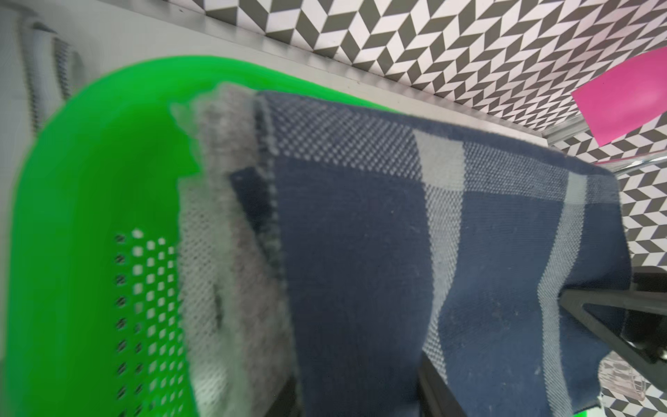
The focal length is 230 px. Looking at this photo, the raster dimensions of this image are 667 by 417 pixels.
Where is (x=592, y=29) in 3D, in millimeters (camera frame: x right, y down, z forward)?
(326, -225, 302)

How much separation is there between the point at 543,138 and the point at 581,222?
0.61 m

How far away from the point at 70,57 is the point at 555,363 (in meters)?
0.40

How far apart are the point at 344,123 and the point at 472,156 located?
0.06 metres

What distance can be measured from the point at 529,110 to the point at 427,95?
275 mm

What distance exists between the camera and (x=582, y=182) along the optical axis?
159mm

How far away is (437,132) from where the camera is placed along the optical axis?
0.310ft

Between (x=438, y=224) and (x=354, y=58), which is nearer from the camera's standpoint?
(x=438, y=224)

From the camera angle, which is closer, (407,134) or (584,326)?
(407,134)

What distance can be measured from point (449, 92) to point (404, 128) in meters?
0.38

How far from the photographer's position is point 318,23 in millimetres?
241

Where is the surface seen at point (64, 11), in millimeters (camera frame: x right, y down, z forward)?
(-193, -132, 163)

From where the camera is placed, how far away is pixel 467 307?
4.71 inches

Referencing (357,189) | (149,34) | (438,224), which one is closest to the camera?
(357,189)

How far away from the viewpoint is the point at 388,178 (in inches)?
3.10

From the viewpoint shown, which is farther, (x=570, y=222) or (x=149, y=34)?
(x=149, y=34)

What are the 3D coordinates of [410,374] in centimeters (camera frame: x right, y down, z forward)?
(2.4, 5.2, 8.0)

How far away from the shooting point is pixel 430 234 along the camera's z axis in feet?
0.30

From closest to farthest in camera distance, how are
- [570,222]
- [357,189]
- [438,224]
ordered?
1. [357,189]
2. [438,224]
3. [570,222]

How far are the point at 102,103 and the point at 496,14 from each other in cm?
35.9

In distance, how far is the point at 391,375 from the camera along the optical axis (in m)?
0.08

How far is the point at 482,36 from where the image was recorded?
28.7 centimetres

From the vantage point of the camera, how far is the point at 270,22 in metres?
0.23
